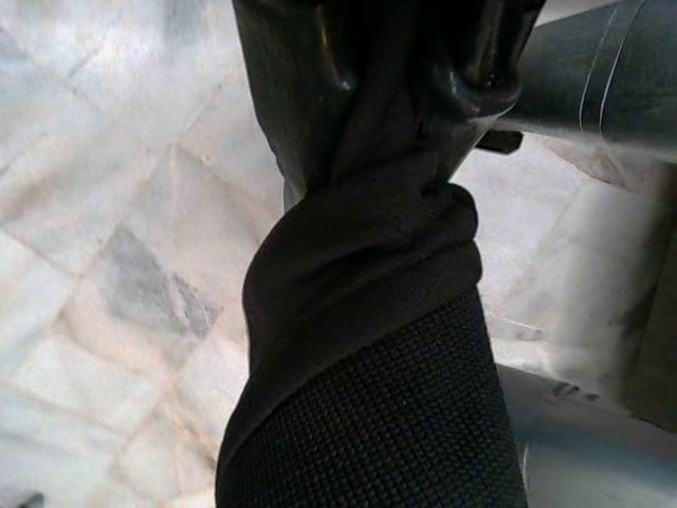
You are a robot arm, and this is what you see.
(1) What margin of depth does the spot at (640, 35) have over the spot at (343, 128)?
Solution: Just about 6.7 inches.
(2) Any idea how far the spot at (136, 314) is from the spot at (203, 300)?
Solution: Somewhere around 5.0 inches.
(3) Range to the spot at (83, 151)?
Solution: Estimated at 28.1 inches.
